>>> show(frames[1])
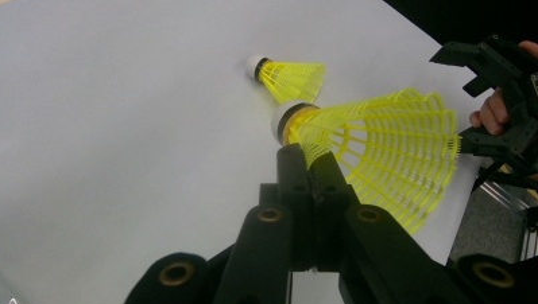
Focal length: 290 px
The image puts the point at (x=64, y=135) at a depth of 0.248 m.
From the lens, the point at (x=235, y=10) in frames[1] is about 0.365 m away.
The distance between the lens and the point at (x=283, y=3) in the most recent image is 0.395 m.
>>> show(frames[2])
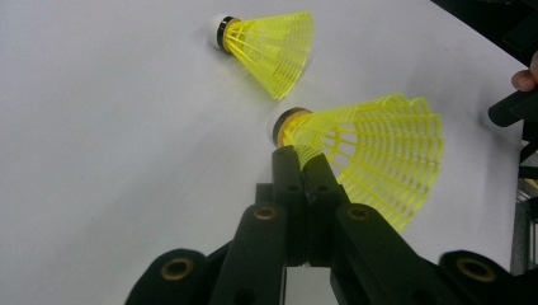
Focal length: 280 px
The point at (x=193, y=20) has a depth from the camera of 0.240 m.
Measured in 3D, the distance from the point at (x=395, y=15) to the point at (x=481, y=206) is 0.235 m.
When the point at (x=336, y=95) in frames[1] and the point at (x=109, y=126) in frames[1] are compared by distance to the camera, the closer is the point at (x=109, y=126) in frames[1].
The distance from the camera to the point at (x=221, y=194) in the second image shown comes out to 0.176 m.
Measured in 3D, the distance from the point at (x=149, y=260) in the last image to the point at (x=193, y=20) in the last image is 0.198 m.
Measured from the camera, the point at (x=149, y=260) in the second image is 0.148 m away.
